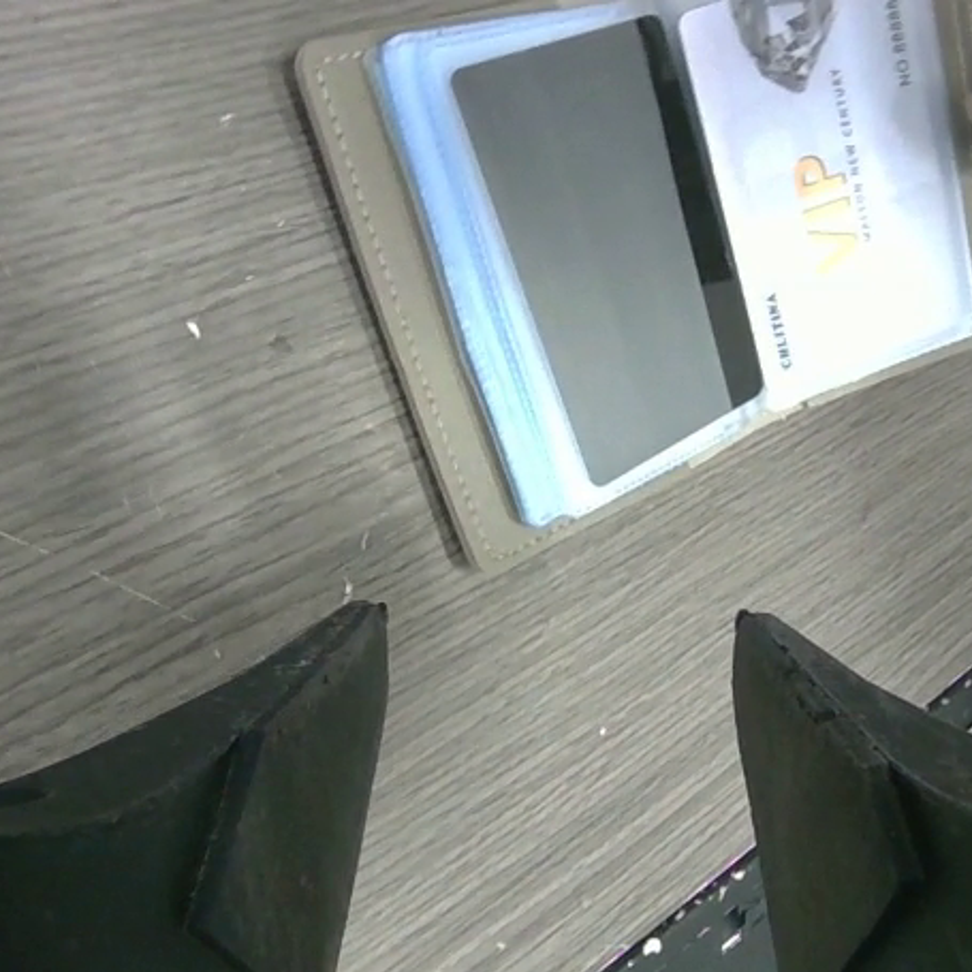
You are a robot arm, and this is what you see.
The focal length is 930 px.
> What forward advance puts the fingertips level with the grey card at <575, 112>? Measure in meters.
~0.097m
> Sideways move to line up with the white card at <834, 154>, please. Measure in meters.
0.065m to the right
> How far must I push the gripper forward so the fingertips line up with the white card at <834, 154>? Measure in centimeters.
~12.4cm
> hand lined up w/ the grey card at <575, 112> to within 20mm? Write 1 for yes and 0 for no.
0
